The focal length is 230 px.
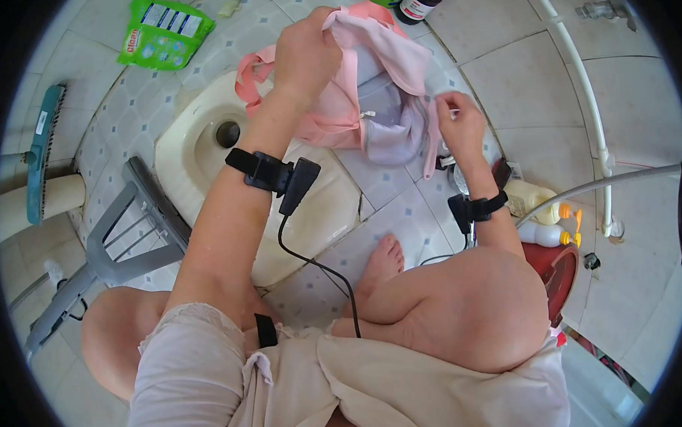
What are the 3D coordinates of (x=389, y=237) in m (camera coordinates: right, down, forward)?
(0.115, 0.057, 0.538)

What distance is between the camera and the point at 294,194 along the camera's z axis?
0.268 m

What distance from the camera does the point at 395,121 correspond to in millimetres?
474

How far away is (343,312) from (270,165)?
1.541ft

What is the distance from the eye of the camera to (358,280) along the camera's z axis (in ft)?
1.794

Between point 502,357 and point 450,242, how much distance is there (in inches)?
19.29

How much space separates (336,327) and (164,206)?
1.529ft

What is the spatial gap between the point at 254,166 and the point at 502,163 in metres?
0.647

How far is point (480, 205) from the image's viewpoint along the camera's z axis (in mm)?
322

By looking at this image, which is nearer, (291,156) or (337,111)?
(337,111)

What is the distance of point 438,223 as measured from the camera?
0.563 metres

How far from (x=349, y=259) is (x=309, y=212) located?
0.486 ft

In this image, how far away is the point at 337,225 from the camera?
0.528 metres

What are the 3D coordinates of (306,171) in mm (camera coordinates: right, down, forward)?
(-40, -48, 264)

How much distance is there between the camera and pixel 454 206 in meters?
0.384

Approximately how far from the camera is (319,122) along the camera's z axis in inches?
14.51

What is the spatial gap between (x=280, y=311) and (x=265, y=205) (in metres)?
0.421

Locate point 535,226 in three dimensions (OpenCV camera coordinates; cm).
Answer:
(53.4, 3.4, 46.6)

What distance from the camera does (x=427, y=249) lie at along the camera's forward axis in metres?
0.582
